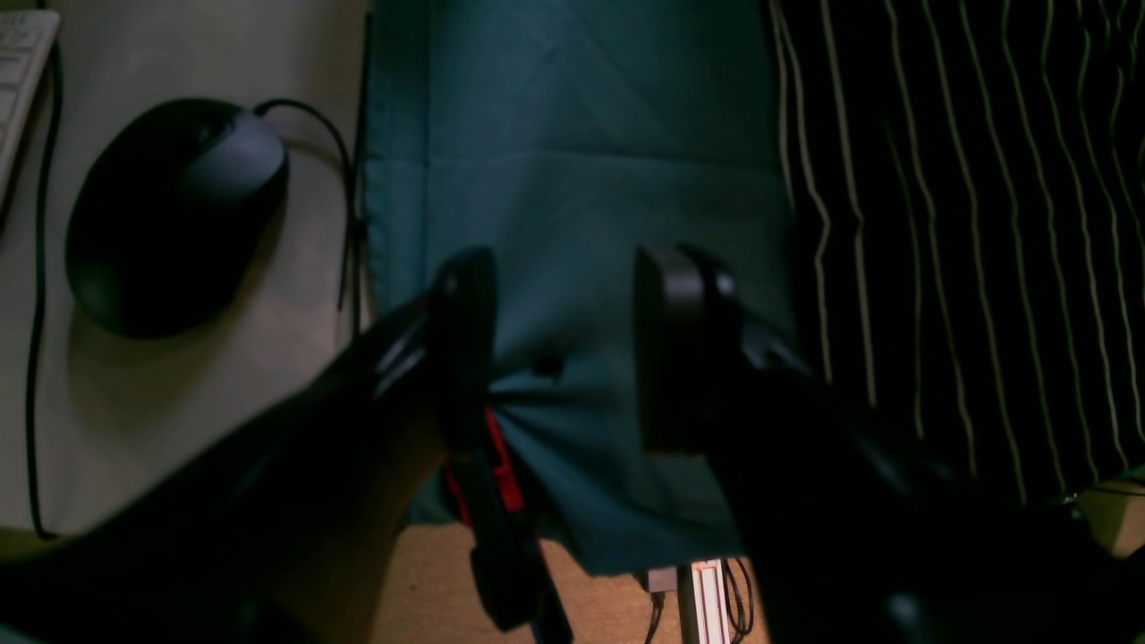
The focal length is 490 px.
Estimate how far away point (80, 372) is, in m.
0.21
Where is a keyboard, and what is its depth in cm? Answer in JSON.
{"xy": [22, 73], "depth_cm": 21.7}
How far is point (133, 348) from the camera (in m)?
0.22
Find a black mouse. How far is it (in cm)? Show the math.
Location: (173, 216)
Opposite edges: (111, 331), (228, 103)
Size in the image = √((228 − 111)² + (331 − 103)²) = 256 px
Actual size ≈ 10.9 cm
Distance from the camera = focal length × actual size ÷ size in the image = 490 × 10.9 ÷ 256 = 20.9 cm
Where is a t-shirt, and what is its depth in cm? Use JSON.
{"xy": [967, 223], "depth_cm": 26.9}
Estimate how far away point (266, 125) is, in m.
0.22
